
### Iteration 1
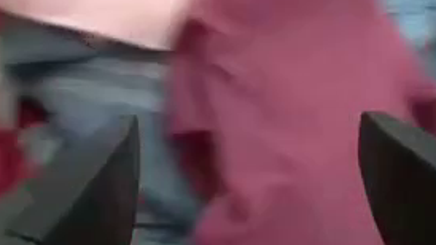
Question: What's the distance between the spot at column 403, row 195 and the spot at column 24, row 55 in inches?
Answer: About 8.8 inches apart.

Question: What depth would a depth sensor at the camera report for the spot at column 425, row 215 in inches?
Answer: The spot at column 425, row 215 sits about 3.3 inches away.

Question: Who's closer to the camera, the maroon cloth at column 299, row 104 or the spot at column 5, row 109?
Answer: Looks like the maroon cloth at column 299, row 104.


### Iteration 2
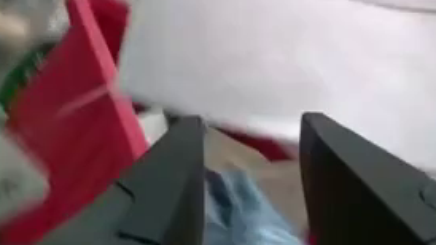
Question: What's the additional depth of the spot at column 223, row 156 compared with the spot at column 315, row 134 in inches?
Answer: Estimated 21.9 inches.

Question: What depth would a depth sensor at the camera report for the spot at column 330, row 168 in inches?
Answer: The depth is 3.4 inches.

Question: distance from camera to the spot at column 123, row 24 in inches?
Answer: I'd say 21.5 inches.


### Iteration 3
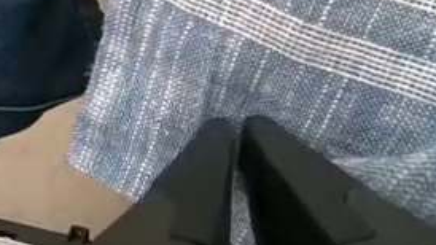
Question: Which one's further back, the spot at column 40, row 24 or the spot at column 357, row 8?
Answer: I think the spot at column 40, row 24.

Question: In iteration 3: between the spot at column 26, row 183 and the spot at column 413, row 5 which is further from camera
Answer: I'd go with the spot at column 26, row 183.

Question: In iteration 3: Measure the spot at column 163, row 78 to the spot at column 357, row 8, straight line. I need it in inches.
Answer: Looks like 1.9 inches.

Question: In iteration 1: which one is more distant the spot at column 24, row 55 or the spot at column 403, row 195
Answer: Probably the spot at column 24, row 55.

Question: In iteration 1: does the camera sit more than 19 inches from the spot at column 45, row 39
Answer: No.

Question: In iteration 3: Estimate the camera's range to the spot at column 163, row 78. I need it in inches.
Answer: About 4.9 inches.

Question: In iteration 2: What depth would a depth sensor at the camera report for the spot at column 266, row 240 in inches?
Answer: Roughly 20.1 inches from the viewpoint.

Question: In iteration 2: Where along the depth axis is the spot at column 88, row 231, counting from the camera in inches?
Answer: 2.5 inches from the camera.

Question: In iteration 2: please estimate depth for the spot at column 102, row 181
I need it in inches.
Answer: Maybe 14.5 inches.

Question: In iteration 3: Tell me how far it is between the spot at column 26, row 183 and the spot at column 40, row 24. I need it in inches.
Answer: Looks like 34.9 inches.

